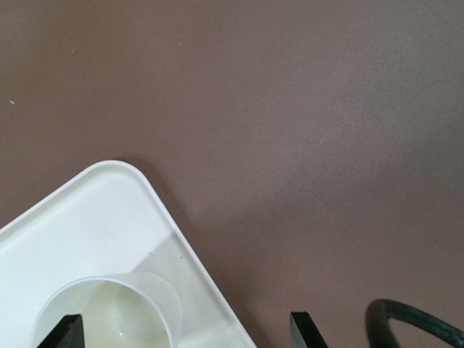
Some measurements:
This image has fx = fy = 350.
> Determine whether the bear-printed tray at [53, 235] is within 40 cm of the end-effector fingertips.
Yes.
